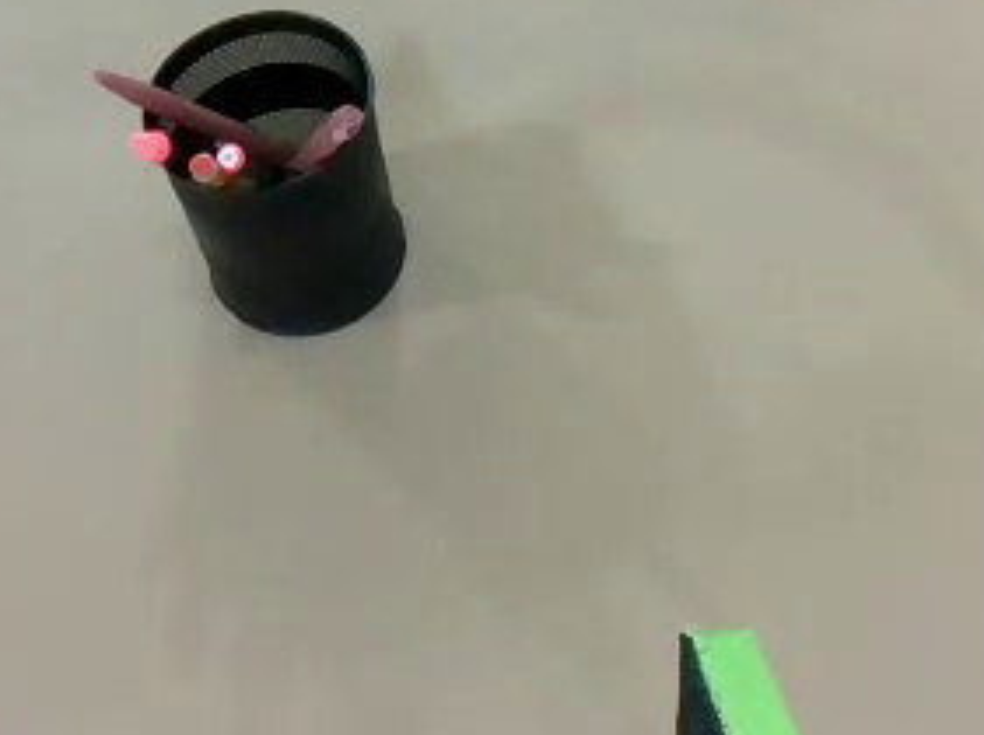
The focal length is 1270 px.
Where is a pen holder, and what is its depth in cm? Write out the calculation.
Position in the image: (302, 246)
Edge pixels: (226, 21), (349, 318)
Size in pixels = √((349 − 226)² + (318 − 21)²) = 321 px
Physical size ≈ 12.4 cm
Depth = focal length × physical size / size in pixels = 1270 × 12.4 / 321 = 49.1 cm
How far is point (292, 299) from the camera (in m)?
0.48
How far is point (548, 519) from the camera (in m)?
0.45
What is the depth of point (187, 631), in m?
0.46
